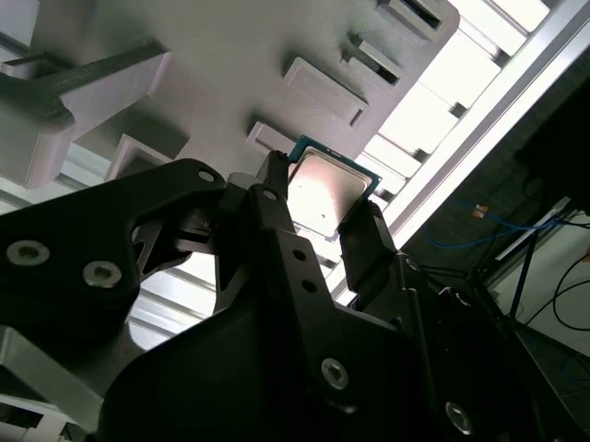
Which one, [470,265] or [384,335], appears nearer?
[384,335]

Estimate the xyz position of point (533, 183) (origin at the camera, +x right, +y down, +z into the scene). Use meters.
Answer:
(0.803, -0.120, 1.212)

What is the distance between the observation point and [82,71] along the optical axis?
14.8cm

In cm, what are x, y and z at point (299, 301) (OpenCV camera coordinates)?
(0.1, 1.7, 7.4)

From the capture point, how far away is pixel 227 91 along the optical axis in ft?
0.785

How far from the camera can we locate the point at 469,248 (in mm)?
1346

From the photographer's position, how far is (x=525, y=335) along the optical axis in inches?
57.18

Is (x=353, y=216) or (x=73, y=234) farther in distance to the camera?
(x=353, y=216)

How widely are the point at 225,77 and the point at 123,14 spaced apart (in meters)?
0.069

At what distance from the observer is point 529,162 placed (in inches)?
45.12

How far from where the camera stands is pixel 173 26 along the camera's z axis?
0.721ft

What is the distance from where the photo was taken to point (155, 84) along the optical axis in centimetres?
23.6

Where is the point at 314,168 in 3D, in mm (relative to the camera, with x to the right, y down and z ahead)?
(8, -20, 141)

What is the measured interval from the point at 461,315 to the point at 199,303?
283 mm

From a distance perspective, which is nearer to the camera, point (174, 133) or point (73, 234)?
point (73, 234)

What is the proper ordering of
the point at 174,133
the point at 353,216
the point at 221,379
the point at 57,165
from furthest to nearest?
the point at 174,133 → the point at 353,216 → the point at 57,165 → the point at 221,379

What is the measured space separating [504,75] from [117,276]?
0.268 m

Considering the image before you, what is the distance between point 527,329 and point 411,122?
146.7 centimetres

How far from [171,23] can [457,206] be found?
122.9 cm

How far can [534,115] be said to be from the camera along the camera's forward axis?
1093 millimetres

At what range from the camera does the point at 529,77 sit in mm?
242

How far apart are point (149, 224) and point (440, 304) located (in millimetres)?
80

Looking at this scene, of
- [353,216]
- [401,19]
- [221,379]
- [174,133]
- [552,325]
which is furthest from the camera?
[552,325]
